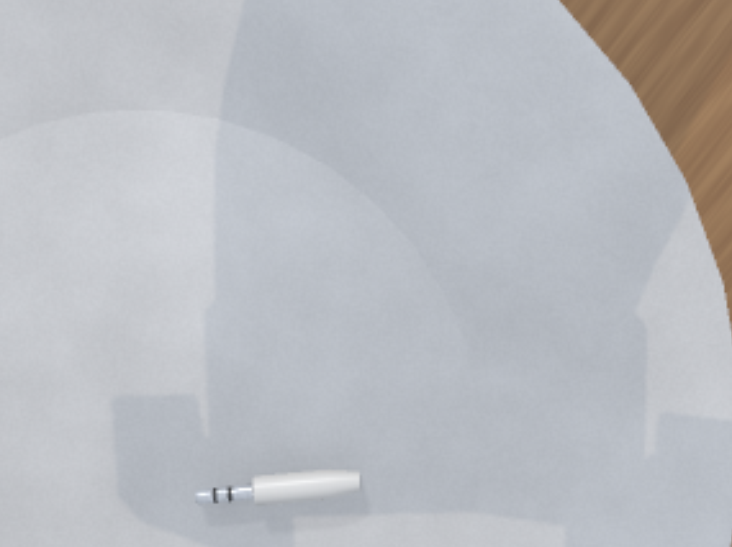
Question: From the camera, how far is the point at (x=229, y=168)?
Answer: 0.221 m.

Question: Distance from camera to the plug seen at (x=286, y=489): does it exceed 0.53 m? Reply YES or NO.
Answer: NO.

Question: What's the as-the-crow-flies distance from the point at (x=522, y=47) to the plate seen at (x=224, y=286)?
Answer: 0.086 m.

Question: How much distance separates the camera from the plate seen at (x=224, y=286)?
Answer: 0.223 m.

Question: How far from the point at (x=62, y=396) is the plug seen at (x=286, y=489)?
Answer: 0.057 m.

